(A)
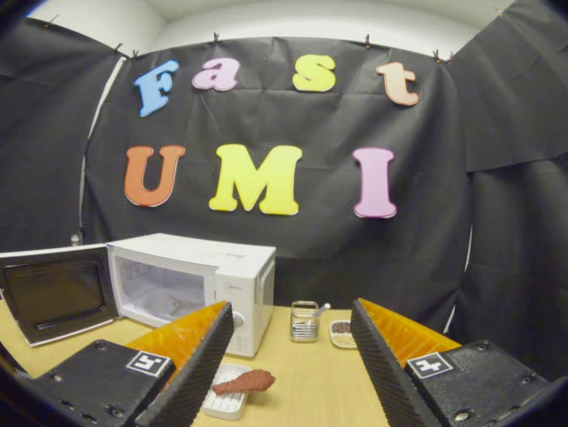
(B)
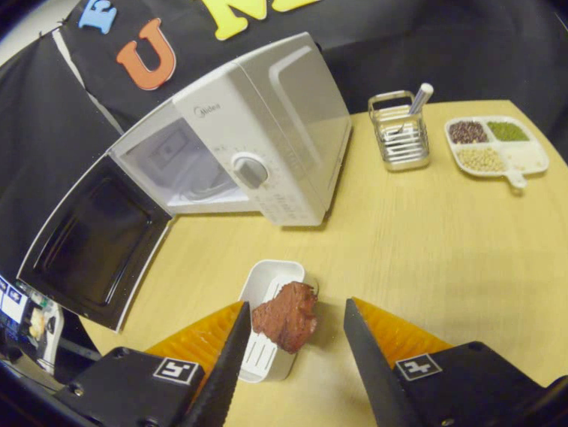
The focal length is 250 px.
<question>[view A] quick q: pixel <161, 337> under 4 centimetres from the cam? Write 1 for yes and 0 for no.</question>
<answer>0</answer>
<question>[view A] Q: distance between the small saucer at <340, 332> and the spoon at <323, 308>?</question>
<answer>I get 13.1 centimetres.</answer>
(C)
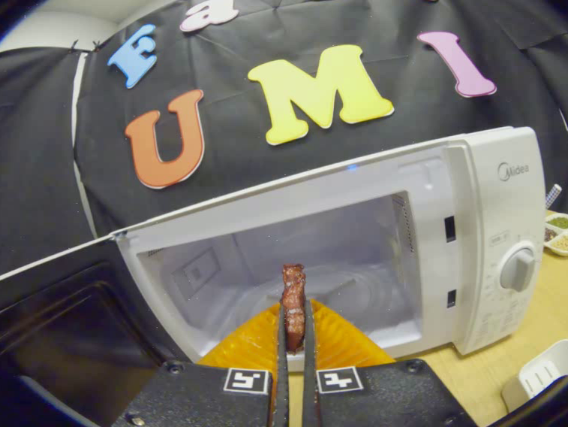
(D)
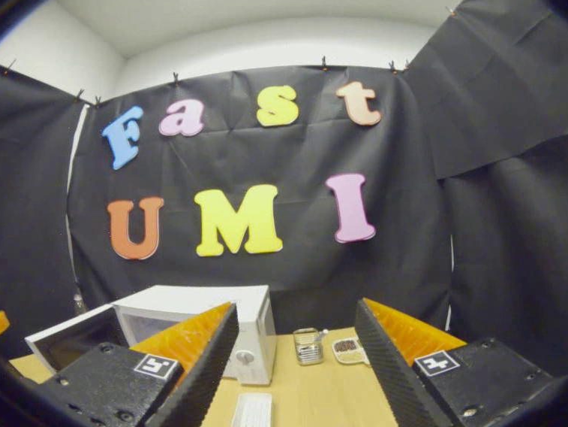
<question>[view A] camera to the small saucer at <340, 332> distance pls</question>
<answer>It's 59.0 centimetres away.</answer>
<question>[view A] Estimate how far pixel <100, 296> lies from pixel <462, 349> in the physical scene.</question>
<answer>I get 72.2 centimetres.</answer>
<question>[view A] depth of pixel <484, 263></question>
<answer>64.7 centimetres.</answer>
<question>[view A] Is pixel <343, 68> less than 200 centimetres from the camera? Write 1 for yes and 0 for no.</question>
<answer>1</answer>
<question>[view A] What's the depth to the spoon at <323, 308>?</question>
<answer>Approximately 55.3 centimetres.</answer>
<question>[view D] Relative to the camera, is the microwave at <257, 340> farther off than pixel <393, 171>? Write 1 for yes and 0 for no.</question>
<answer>0</answer>
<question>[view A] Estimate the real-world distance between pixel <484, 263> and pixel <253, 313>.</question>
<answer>That's roughly 83.2 centimetres.</answer>
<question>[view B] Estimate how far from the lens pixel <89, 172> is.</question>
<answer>The camera is 38.9 centimetres from pixel <89, 172>.</answer>
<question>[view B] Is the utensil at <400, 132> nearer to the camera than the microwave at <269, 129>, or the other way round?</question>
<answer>The microwave is nearer the lens.</answer>
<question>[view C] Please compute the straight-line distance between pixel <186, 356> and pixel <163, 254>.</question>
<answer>I'd say 16.3 centimetres.</answer>
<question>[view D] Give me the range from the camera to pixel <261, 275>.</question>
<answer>Close to 90.7 centimetres.</answer>
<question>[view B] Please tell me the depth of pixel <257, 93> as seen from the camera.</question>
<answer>Its depth is about 20.9 centimetres.</answer>
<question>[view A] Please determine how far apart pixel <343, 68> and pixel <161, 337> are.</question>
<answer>Looks like 115.1 centimetres.</answer>
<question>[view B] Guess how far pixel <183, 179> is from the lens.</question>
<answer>Depth: 58.1 centimetres.</answer>
